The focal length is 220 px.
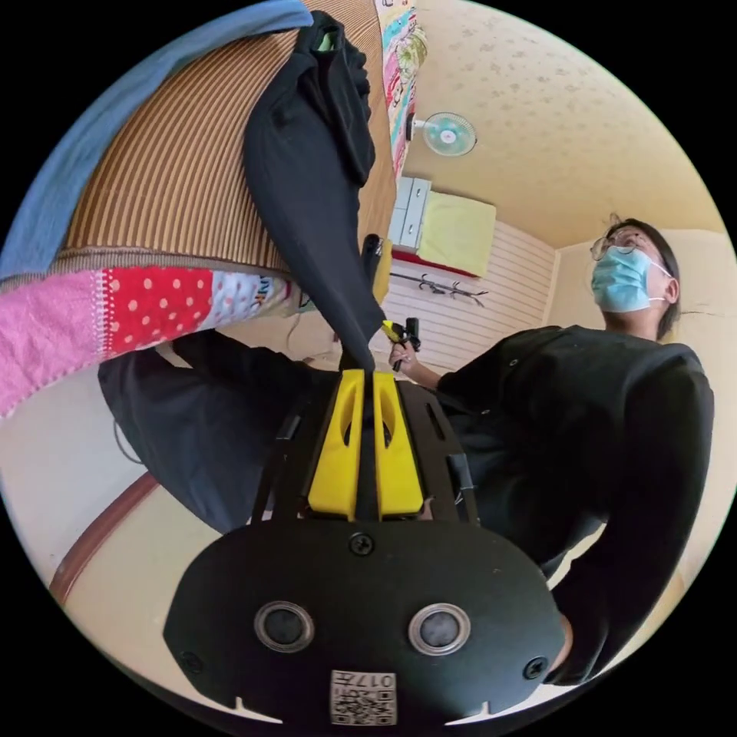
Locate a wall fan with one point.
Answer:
[449, 134]

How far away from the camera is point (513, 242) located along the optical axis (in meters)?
2.442

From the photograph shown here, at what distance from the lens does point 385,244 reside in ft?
3.037

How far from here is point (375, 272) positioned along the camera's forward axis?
3.163 feet

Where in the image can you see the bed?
(176, 184)
